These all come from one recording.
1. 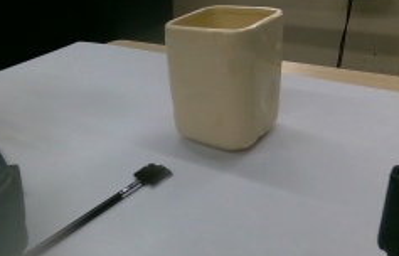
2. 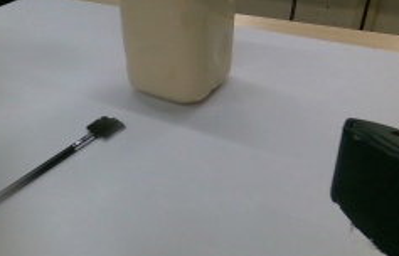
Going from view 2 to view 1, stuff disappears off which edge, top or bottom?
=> bottom
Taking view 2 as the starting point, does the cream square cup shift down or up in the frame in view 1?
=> down
